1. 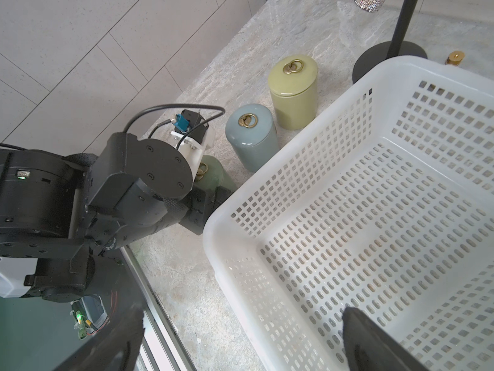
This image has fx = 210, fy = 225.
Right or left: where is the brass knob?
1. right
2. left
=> 1
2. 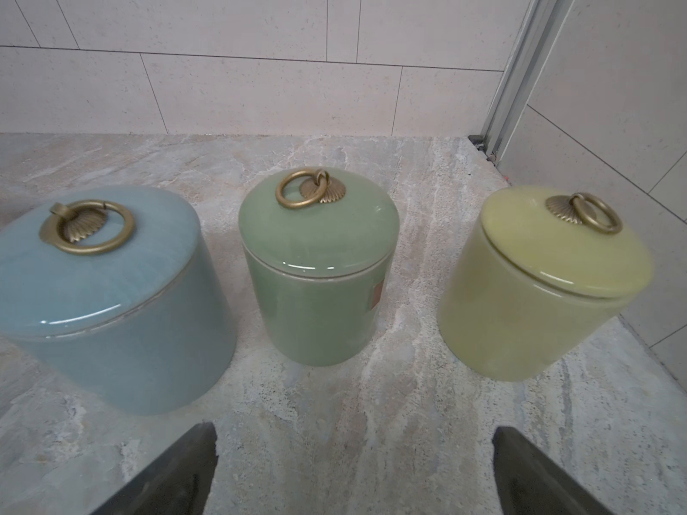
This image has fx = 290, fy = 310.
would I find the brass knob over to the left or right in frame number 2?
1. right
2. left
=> 2
